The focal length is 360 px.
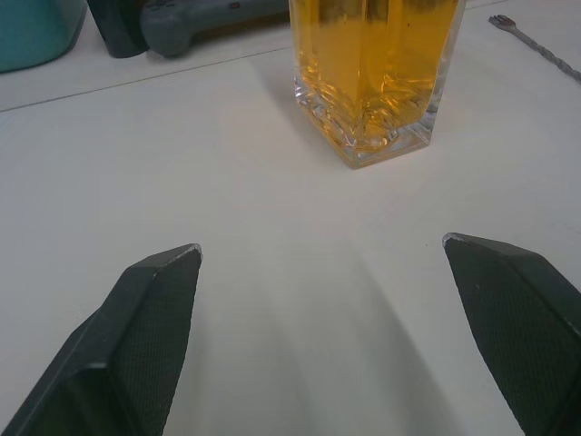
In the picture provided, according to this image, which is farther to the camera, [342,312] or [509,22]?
[509,22]

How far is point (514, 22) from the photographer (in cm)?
31.0

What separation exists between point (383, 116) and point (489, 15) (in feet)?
0.804

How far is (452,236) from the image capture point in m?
0.097

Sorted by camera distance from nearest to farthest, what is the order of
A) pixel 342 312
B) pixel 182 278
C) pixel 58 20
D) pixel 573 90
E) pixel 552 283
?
pixel 552 283 → pixel 182 278 → pixel 342 312 → pixel 573 90 → pixel 58 20

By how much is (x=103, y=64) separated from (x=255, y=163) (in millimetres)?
221

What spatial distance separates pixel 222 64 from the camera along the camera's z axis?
12.11 inches

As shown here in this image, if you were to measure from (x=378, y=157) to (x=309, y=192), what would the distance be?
4.6 centimetres

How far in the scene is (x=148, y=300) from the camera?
68mm

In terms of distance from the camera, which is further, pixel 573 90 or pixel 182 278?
pixel 573 90

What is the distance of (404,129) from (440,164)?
0.096 ft

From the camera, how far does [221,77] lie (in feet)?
0.955

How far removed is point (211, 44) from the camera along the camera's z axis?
1.070ft

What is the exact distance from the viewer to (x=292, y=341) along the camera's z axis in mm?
134

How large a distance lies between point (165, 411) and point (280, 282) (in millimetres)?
84

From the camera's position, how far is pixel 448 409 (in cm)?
11.4

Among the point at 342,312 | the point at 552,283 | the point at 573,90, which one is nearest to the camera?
the point at 552,283

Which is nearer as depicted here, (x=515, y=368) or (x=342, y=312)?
(x=515, y=368)

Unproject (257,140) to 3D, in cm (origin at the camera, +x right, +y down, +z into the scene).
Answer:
(-1.9, -4.9, 22.6)

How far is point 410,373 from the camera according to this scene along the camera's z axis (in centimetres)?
12.4

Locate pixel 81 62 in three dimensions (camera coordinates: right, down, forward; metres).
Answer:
(-0.195, -0.147, 0.335)

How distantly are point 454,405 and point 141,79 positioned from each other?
312 mm

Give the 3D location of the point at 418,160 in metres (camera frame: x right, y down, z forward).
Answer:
(0.075, -0.033, 0.204)
